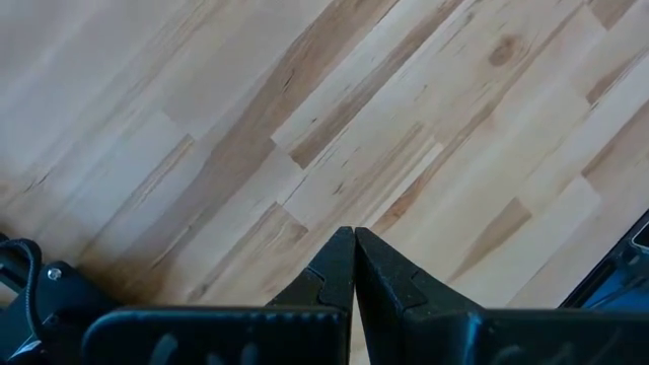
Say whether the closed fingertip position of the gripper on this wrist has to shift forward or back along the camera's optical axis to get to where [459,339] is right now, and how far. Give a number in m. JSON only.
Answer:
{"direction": "back", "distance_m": 0.068}

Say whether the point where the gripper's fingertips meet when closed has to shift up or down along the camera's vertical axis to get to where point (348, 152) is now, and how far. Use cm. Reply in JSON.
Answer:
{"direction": "up", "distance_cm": 5.1}

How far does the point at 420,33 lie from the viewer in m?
0.316

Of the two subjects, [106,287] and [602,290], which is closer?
[106,287]

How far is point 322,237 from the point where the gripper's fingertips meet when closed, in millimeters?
219

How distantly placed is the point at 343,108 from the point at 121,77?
0.652 ft

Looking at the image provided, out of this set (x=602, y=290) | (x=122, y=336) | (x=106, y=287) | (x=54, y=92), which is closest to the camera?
(x=122, y=336)

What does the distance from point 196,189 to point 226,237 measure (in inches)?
2.12

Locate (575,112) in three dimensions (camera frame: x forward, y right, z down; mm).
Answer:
(347, 266, -78)

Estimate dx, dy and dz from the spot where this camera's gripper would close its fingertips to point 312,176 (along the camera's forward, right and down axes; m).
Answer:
(0.208, -0.023, -0.027)

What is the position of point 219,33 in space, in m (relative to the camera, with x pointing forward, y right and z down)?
(0.291, -0.095, -0.135)

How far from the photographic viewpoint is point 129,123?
0.290 metres

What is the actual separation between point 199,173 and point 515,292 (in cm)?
35.7

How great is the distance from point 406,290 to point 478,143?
31.2cm

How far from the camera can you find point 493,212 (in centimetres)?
34.7

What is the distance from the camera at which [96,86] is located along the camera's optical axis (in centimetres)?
28.3

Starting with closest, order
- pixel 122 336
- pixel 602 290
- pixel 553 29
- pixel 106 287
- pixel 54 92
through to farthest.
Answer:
pixel 122 336 < pixel 54 92 < pixel 106 287 < pixel 553 29 < pixel 602 290

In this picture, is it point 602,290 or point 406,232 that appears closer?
point 406,232

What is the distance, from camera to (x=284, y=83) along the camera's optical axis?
30.4cm

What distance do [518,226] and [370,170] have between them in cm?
17.7

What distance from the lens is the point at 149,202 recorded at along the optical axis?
0.983ft

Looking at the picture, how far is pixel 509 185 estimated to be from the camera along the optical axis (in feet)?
1.136

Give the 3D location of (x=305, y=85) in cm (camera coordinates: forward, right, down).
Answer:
(30.7, -1.9, -9.3)

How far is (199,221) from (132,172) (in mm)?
73

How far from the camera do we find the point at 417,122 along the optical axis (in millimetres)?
325

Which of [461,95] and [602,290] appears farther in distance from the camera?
[602,290]

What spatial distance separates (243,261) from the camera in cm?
31.7
